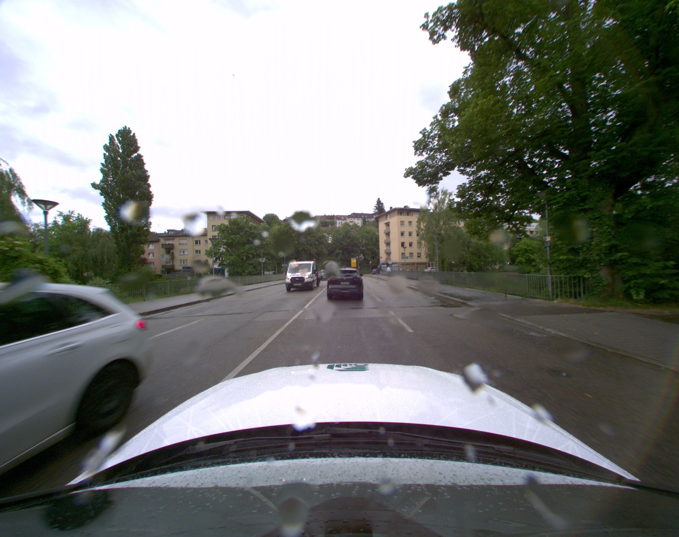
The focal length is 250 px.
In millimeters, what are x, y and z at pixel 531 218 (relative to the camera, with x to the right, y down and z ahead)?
(10369, -2618, 14035)

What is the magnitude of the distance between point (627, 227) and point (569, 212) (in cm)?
174

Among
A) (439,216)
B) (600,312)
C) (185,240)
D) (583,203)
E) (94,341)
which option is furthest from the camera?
(185,240)

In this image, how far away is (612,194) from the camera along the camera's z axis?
9483 mm

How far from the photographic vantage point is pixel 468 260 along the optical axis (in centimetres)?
5477

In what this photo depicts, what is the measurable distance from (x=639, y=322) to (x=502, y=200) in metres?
10.9

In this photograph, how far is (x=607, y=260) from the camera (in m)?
8.81

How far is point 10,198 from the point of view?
36.9 ft

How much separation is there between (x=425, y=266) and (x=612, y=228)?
209 feet

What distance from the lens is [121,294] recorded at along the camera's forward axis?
9.36 feet

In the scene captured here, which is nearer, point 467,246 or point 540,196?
point 540,196

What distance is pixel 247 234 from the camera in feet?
177

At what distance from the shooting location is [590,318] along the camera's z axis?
6.78 m

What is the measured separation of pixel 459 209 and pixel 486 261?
49.9 metres

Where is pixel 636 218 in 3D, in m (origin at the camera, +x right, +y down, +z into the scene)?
(9.81, -1.59, 8.51)

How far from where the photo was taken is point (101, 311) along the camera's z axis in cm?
263

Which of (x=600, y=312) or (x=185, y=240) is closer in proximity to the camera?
(x=600, y=312)

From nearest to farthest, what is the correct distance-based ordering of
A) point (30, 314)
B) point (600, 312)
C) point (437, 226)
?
point (30, 314) < point (600, 312) < point (437, 226)

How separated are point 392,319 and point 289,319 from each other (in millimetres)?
3134

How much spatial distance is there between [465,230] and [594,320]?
11.1 meters

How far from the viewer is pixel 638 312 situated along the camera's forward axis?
281 inches

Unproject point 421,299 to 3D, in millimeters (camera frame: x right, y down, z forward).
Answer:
(3719, 1553, 12259)

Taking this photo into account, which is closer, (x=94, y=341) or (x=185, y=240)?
(x=94, y=341)
